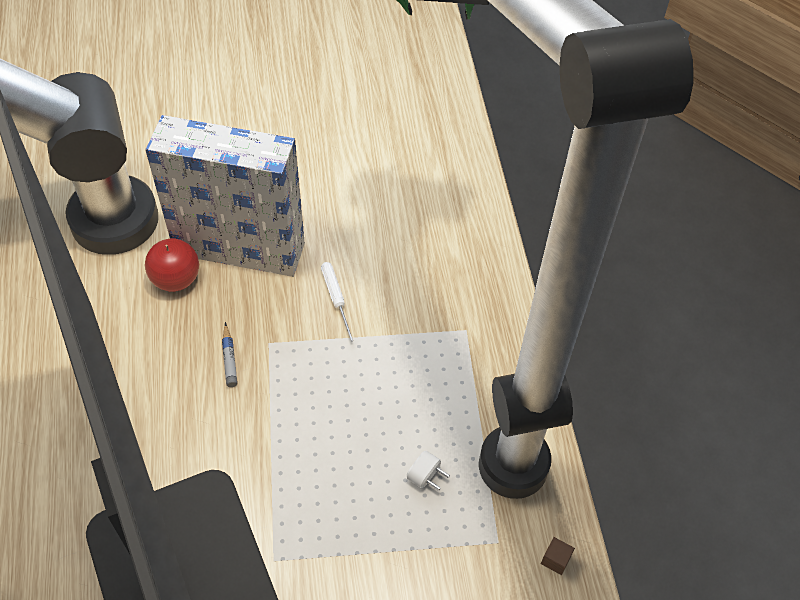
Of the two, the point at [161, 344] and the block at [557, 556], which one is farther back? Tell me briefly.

The more distant is the point at [161, 344].

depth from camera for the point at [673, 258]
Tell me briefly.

It's roughly 2.34 m from the lens.

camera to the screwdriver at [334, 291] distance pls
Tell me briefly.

Roughly 1.28 m.

